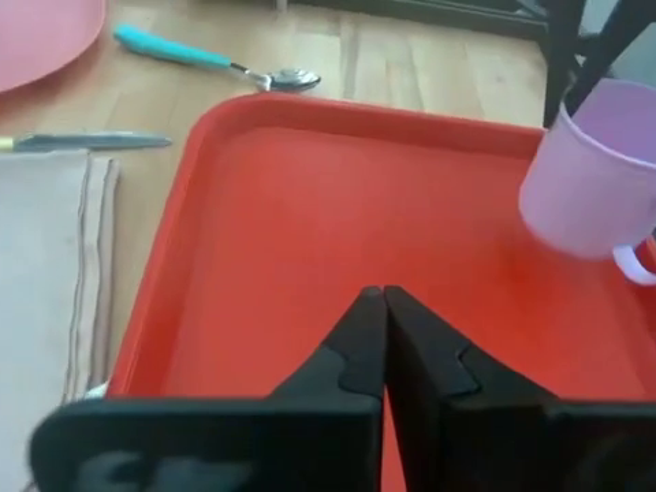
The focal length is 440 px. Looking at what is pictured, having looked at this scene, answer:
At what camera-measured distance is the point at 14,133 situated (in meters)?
0.336

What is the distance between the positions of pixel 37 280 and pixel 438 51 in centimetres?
44.1

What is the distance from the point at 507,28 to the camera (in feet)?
1.726

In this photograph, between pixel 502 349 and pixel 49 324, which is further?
pixel 502 349

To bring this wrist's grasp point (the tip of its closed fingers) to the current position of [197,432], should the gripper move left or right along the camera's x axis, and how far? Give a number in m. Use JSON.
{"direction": "left", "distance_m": 0.023}

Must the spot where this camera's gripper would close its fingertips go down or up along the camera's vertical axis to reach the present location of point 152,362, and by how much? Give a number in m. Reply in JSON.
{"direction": "down", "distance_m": 0.045}

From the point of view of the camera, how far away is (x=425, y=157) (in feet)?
1.245

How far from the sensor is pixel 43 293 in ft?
0.847

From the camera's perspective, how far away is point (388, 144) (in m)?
0.383

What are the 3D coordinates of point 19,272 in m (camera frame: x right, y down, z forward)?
(-0.181, 0.016, 0.264)

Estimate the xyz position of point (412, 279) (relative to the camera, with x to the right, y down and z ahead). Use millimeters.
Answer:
(58, 23, 304)

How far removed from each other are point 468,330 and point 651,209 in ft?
0.409

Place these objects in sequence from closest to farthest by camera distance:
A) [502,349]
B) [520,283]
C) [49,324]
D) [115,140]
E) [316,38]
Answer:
[49,324], [502,349], [520,283], [115,140], [316,38]

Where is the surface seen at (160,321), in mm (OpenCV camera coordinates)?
(-94, 43, 253)

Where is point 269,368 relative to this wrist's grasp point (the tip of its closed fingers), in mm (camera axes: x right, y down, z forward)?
(-46, 52, 147)

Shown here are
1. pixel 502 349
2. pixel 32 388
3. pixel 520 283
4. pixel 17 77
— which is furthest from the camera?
pixel 17 77

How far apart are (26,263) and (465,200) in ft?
1.009

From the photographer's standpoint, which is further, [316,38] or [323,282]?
[316,38]

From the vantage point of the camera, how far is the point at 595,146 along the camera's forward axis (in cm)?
23.4

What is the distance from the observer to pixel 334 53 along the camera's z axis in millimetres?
459

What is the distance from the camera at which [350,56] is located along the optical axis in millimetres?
460

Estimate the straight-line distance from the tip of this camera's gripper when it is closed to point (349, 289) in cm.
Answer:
18.5

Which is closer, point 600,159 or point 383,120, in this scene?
point 600,159

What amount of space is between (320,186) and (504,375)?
288mm

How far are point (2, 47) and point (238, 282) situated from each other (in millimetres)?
320

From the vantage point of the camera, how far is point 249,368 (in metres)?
0.254

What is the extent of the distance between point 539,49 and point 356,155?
32.0 cm
